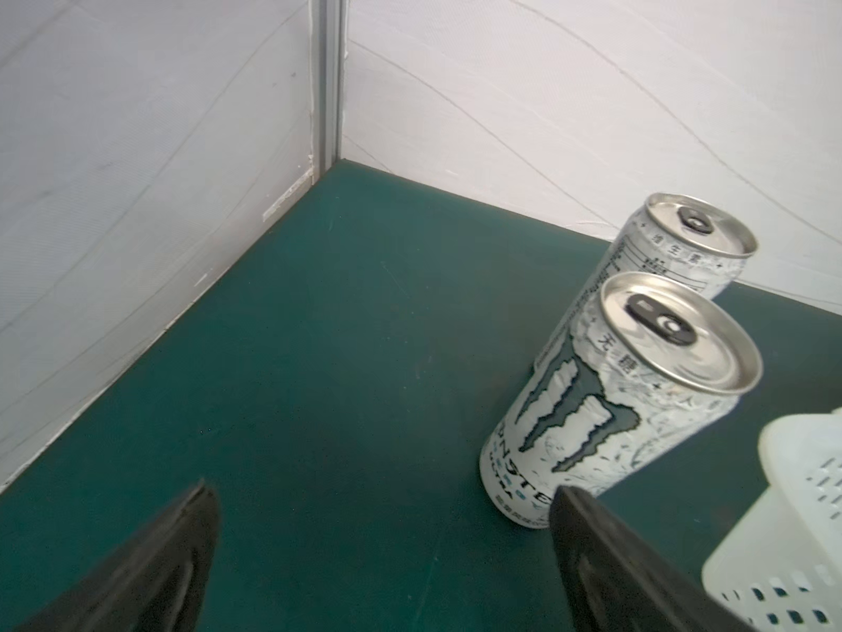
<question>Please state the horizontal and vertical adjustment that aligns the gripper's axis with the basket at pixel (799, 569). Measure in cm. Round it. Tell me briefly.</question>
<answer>Move 16cm right and 6cm down.</answer>
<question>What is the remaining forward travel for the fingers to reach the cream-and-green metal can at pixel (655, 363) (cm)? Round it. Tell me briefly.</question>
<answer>Roughly 3cm ahead of the tips.</answer>
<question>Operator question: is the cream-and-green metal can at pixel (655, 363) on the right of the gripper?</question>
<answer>Yep</answer>
